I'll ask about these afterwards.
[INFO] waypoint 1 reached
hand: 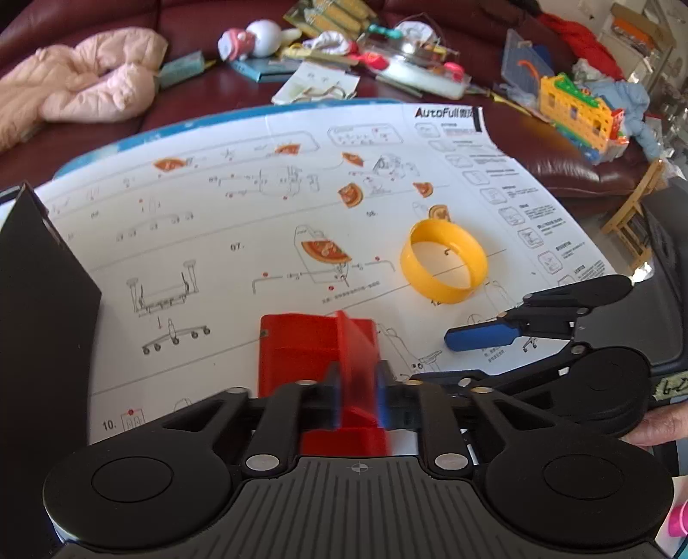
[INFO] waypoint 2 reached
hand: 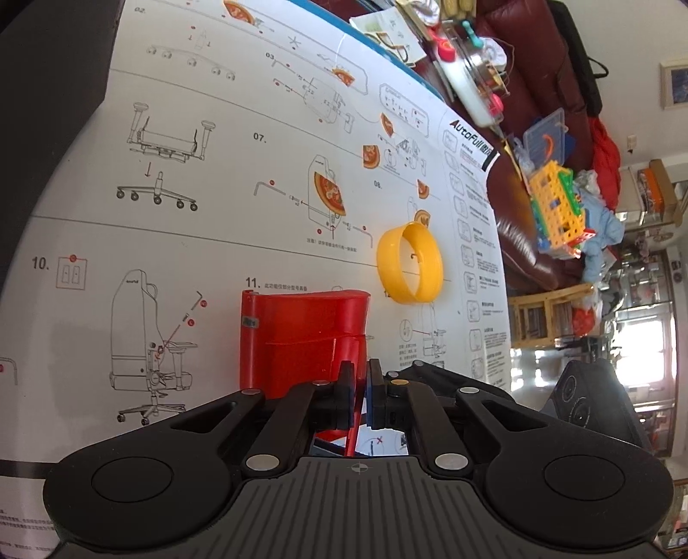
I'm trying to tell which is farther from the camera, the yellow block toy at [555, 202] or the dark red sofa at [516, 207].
the yellow block toy
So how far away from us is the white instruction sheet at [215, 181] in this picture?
7.2 in
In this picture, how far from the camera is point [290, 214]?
8.9 in
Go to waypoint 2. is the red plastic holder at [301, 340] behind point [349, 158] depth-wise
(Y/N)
N
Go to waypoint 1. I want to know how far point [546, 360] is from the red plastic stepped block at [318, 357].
4.9 in
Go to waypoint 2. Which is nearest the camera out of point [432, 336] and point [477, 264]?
point [432, 336]
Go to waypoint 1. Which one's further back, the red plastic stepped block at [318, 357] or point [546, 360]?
the red plastic stepped block at [318, 357]
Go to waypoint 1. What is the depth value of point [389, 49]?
27.4 in
